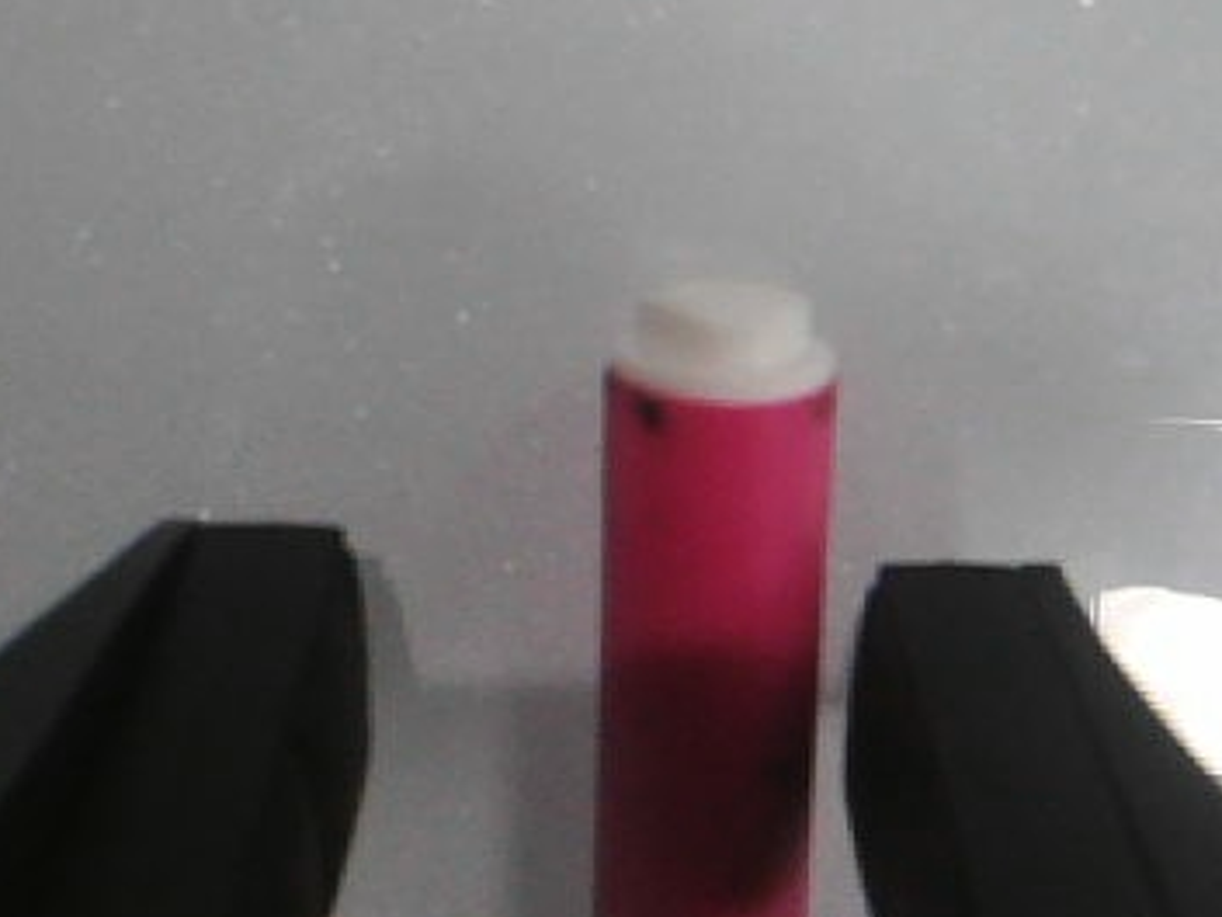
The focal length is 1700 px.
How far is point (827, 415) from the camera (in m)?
0.111
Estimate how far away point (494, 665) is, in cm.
12.5
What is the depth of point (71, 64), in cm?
11.6
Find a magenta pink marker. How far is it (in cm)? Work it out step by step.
Position in the image: (716, 710)
Edges: (598, 734), (817, 738)
Size in pixels = √((817 − 598)² + (738 − 734)²) = 219 px
Real size ≈ 1.5 cm
Distance = focal length × real size / size in pixels = 1700 × 1.5 / 219 = 11.6 cm
